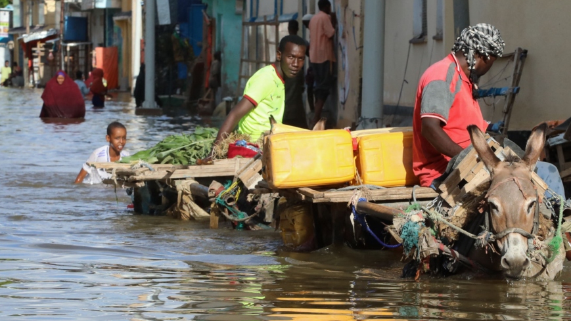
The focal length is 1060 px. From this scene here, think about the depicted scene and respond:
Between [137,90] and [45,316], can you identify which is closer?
[45,316]

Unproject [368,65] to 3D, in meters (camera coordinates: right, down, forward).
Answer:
(0.91, -1.04, 11.57)

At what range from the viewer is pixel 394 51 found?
640 inches

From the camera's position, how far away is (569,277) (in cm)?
627

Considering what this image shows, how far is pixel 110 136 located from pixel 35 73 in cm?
5492

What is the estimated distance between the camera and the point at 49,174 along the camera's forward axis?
14.0 m

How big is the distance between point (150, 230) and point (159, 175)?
49cm

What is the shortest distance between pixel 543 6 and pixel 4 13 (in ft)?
228

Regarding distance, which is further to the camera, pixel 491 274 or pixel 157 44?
pixel 157 44

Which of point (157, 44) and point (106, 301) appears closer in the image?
point (106, 301)

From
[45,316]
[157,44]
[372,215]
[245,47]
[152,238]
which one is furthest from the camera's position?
[157,44]

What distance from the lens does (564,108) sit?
1125cm

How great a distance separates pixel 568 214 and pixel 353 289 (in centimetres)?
127

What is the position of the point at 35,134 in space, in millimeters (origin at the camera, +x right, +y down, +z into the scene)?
(-5049, -531, 21443)

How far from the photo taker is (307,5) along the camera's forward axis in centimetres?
2285

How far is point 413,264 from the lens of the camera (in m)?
6.23

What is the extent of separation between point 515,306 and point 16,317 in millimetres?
2473

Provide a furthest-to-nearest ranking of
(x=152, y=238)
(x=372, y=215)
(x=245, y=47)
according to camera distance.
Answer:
(x=245, y=47) → (x=152, y=238) → (x=372, y=215)

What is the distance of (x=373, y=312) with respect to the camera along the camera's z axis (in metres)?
5.30

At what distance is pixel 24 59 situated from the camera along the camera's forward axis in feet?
223

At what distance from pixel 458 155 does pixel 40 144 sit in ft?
46.2

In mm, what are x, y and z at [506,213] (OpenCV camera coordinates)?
(1127, 271, 5374)

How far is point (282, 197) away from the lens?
7.91 metres
